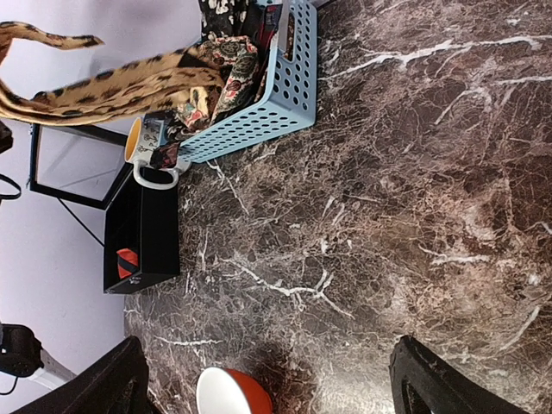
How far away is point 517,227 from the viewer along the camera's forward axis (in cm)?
16.0

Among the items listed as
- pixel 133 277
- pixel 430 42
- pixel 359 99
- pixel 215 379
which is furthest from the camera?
pixel 133 277

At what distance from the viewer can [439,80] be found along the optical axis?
21.9cm

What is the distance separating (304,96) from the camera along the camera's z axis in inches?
12.29

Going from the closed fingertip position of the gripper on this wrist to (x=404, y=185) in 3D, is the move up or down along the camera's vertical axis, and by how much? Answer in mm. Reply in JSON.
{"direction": "up", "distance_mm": 71}

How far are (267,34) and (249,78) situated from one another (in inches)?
2.07

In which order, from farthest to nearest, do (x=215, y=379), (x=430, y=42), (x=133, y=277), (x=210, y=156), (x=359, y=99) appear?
(x=133, y=277) → (x=210, y=156) → (x=215, y=379) → (x=359, y=99) → (x=430, y=42)

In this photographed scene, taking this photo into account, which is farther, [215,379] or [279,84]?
[215,379]

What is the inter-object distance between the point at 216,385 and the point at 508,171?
383 mm

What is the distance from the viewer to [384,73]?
265 millimetres

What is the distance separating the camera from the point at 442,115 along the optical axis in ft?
0.707

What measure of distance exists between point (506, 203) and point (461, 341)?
10.9 cm

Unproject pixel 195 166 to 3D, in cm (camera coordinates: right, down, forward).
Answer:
(-13.6, -7.6, 53.9)

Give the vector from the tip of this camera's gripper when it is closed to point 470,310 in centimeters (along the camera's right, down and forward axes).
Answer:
(15.1, 2.5, 8.3)

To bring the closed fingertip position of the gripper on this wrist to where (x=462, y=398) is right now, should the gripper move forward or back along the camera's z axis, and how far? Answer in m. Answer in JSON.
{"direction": "back", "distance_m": 0.042}

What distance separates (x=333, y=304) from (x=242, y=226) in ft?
0.573

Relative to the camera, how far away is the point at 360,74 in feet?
0.947

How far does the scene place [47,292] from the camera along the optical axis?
65.8cm

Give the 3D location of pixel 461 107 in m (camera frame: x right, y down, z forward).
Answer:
(0.164, -0.084, 0.203)

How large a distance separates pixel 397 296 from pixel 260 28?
0.298 meters

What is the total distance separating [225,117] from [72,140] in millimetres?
714

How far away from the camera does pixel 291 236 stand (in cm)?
32.8

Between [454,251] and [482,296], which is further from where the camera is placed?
[454,251]

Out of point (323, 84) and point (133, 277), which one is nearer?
point (323, 84)

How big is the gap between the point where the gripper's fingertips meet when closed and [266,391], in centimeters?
27.9

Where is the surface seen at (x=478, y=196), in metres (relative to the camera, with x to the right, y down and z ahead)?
(0.161, -0.009, 0.187)

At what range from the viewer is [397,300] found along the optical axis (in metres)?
0.225
